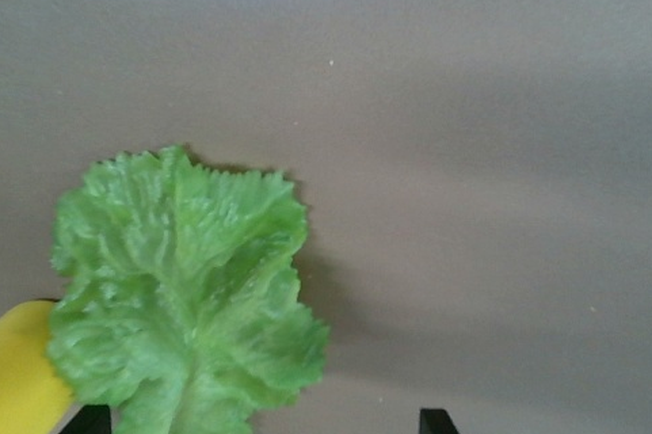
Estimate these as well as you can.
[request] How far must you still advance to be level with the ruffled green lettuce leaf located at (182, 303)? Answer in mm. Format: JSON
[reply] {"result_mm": 46}
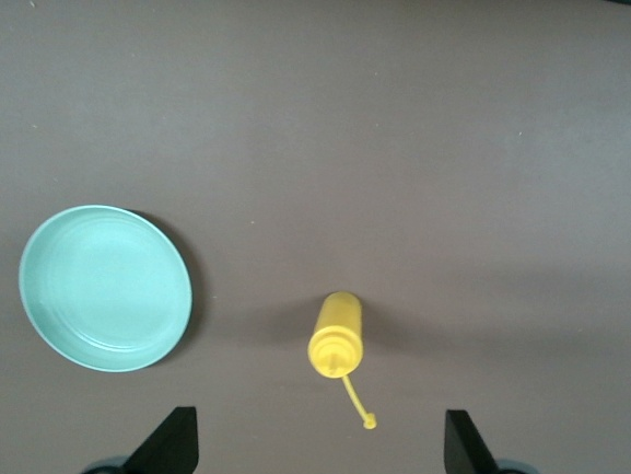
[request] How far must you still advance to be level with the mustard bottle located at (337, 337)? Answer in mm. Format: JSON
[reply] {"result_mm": 199}
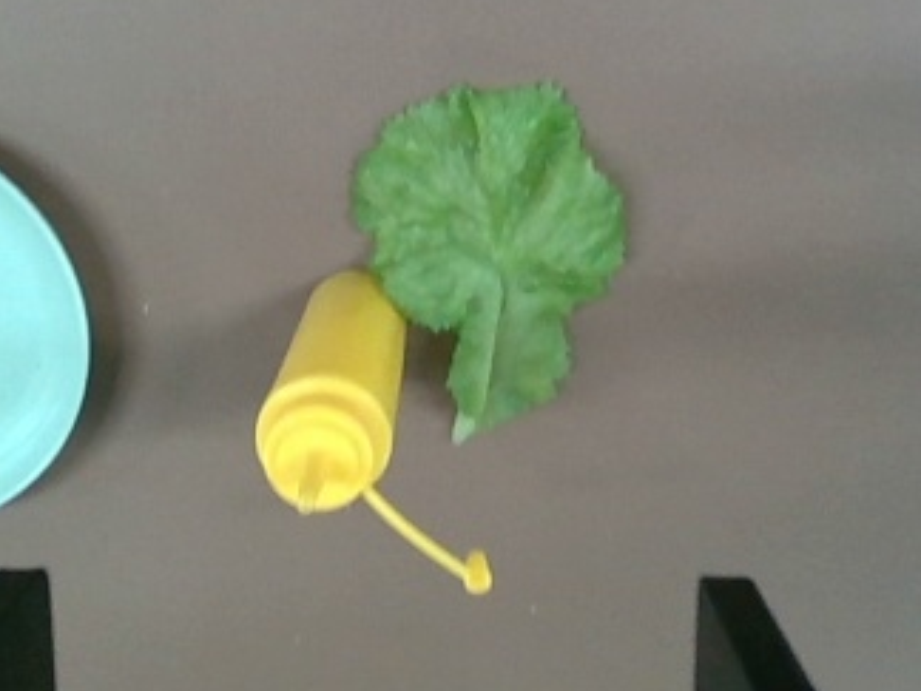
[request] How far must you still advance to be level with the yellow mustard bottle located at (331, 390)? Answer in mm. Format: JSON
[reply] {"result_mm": 214}
